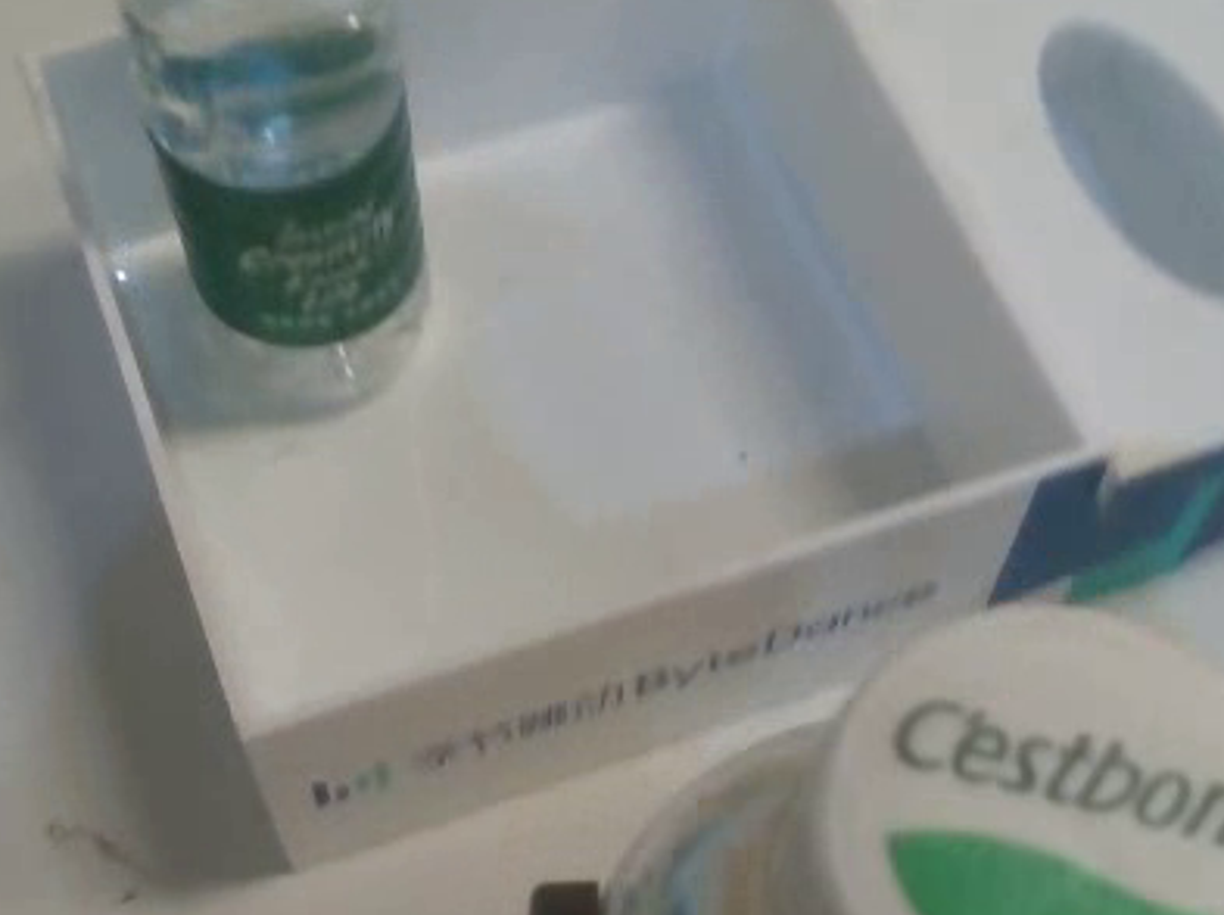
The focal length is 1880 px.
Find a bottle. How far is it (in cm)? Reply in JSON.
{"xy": [260, 20], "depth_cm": 38.2}
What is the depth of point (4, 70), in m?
0.561
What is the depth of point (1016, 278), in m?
0.429
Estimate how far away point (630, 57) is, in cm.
53.8
